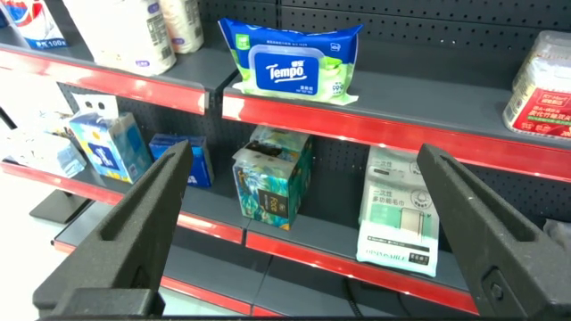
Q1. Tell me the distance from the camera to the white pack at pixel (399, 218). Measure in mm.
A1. approximately 677 mm

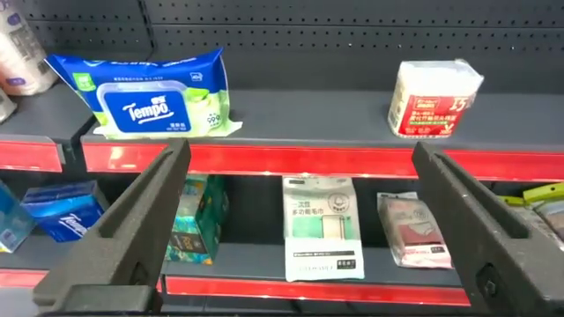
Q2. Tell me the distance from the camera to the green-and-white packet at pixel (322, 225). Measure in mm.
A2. approximately 657 mm

